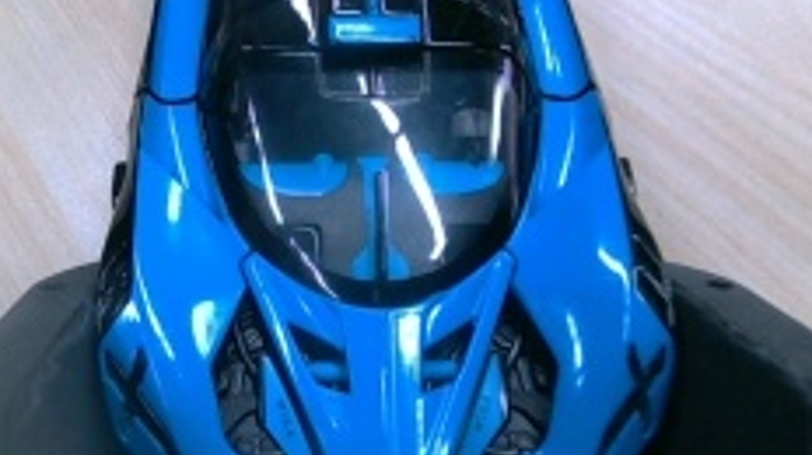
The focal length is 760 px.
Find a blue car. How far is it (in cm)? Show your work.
Position in the image: (386, 313)
Opposite edges: (110, 236), (649, 236)
Span in the image = 649 - 110 = 539 px
Actual span ≈ 5.8 cm
Distance from the camera = focal length * actual span / span in the image = 760 * 5.8 / 539 = 8.2 cm
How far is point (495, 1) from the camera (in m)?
0.090
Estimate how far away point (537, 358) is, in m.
0.085
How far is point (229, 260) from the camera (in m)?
0.089
